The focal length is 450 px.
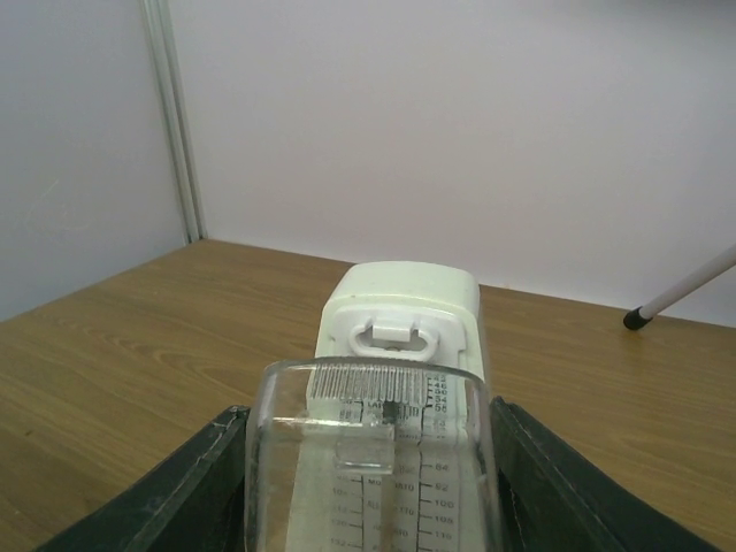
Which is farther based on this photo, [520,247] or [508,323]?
[520,247]

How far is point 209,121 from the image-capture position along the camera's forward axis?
70.9cm

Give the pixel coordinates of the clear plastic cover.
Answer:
[373, 459]

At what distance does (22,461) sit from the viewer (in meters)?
0.32

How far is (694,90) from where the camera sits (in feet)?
1.41

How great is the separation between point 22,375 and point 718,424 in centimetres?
59.8

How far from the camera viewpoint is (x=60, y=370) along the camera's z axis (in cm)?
42.4

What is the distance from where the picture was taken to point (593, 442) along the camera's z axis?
327mm

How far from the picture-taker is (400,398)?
0.08 m

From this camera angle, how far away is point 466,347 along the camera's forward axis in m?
0.11

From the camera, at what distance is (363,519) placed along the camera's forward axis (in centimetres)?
7.4

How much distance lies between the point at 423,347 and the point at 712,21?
0.49 meters

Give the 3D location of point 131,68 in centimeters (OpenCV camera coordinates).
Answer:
(-35.6, -31.3, 66.5)

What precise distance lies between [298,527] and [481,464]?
3.3 centimetres

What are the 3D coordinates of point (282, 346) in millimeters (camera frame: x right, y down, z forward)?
(-89, 70, 457)

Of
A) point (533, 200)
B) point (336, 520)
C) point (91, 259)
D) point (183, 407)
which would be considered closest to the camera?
point (336, 520)

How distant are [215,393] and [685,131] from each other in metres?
0.52

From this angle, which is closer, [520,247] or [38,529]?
[38,529]
